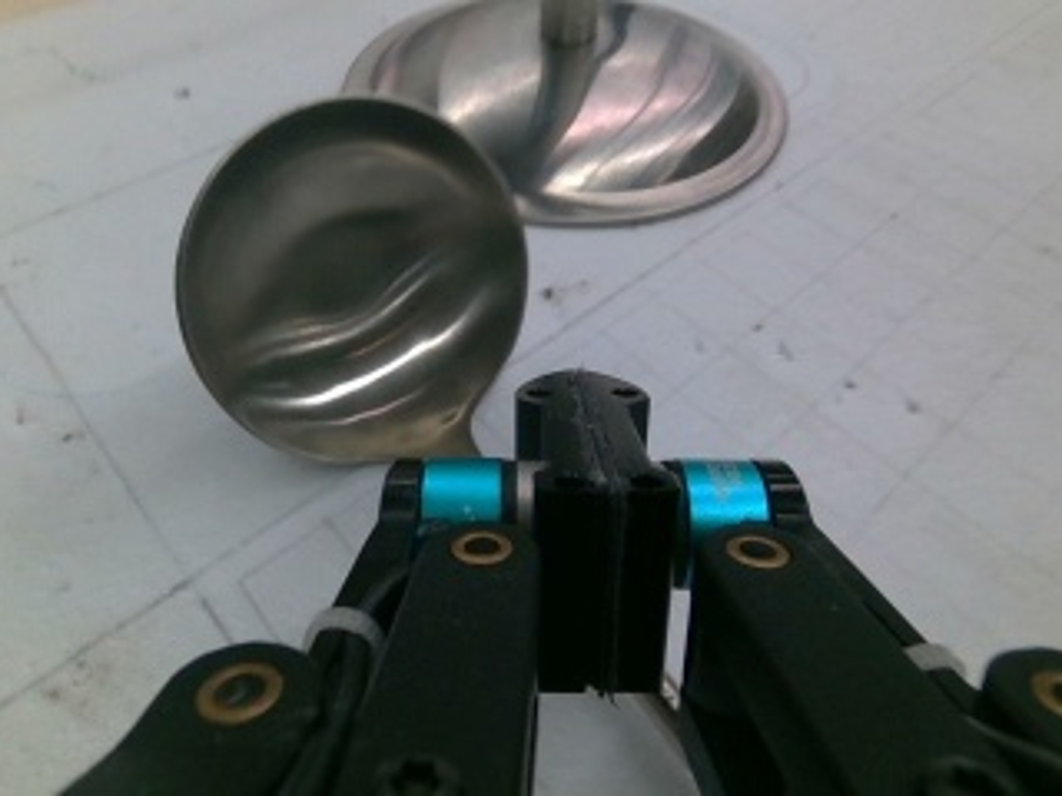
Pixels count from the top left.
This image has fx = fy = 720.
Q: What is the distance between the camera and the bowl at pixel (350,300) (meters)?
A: The bowl at pixel (350,300) sits about 0.138 m away.
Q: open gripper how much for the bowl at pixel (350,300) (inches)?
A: The bowl at pixel (350,300): about 2.6 in.
